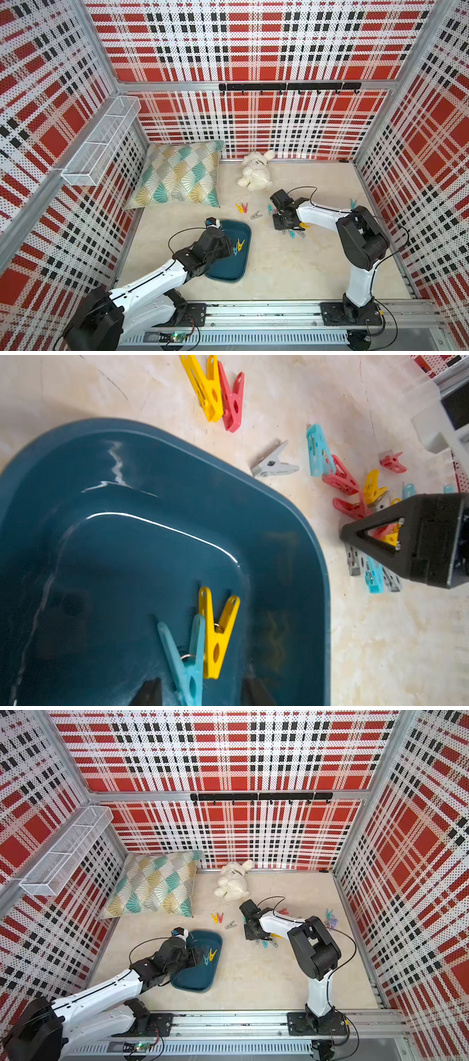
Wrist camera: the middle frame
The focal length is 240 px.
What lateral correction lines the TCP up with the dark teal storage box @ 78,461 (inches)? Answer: About 2.0 inches left.
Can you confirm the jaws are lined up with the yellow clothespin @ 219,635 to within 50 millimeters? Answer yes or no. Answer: yes
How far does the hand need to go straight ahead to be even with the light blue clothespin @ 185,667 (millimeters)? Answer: 38 millimeters from the fingertips.
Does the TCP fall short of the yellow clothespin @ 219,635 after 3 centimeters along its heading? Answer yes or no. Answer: yes
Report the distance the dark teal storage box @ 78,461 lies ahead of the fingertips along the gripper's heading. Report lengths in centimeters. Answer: I'd say 4.0 centimeters.
